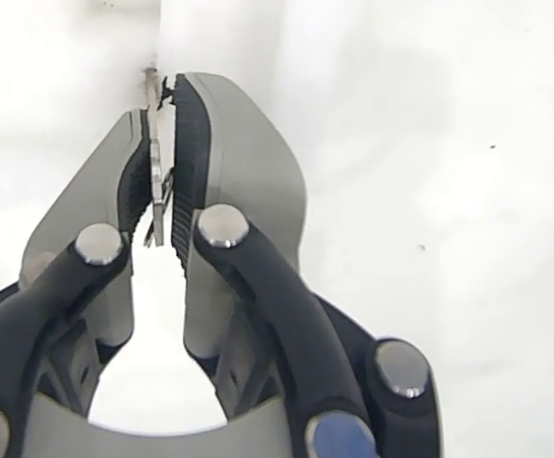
### Depth estimate for pixel column 2, row 273, please. Use mm. Answer in JSON.
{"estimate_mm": 231}

### I wonder if pixel column 21, row 103 is further away from the camera than pixel column 239, row 304. Answer in JSON.
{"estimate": true}

### Is pixel column 272, row 98 in excess of 300 mm from the lens? Answer in JSON.
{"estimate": false}

### Depth estimate for pixel column 344, row 89, please. Use mm. Answer in JSON.
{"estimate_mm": 169}

### Calculate the distance from pixel column 21, row 103 to pixel column 272, row 98. Use mm. Answer in JSON.
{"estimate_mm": 93}

